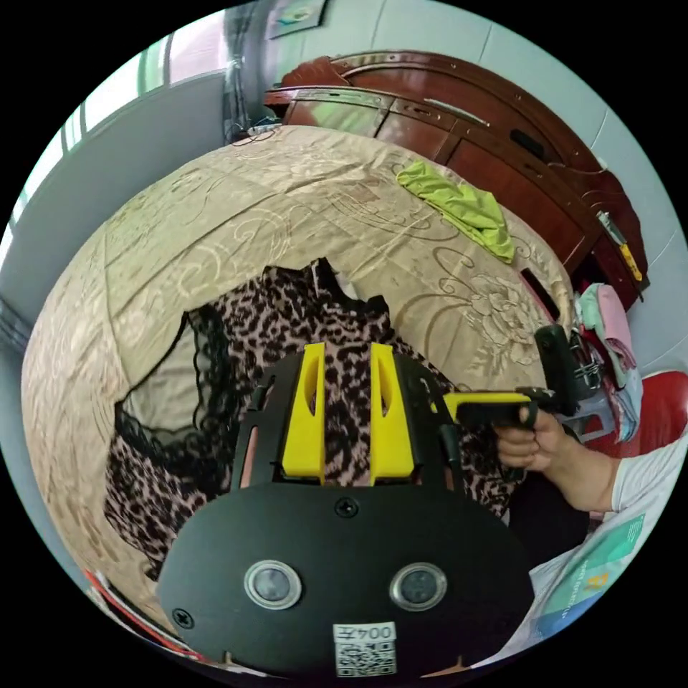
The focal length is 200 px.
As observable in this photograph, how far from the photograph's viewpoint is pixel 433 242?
1.697 feet

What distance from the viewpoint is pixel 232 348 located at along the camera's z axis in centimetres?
32.5

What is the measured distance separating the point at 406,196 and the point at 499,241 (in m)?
0.37

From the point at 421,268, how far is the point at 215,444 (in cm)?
57.5

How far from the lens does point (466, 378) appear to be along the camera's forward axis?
0.36m

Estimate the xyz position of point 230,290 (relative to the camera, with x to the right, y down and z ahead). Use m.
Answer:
(-0.238, -0.121, 0.363)

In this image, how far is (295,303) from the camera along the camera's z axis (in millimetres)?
358

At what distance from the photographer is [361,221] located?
0.51 meters

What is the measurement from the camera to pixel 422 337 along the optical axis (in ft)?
1.27

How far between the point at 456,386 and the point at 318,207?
58.9 centimetres

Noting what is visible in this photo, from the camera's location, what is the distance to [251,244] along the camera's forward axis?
41.4 cm

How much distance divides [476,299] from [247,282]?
0.54 m

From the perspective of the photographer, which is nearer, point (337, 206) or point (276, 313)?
point (276, 313)

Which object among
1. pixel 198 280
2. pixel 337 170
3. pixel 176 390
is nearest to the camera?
pixel 176 390

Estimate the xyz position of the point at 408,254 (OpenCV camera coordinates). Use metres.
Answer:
(0.159, -0.246, 0.478)

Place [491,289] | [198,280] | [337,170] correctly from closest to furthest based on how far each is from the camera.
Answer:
[198,280] → [491,289] → [337,170]

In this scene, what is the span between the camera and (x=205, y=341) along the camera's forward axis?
12.66 inches

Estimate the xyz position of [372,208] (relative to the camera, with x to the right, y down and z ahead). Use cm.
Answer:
(8.0, -44.5, 54.4)

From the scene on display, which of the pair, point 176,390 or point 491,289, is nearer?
point 176,390

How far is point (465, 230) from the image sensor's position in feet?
1.86

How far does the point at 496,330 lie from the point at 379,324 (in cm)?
31.6

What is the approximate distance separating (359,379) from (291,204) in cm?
52.7

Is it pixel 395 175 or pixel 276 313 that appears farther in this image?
pixel 395 175
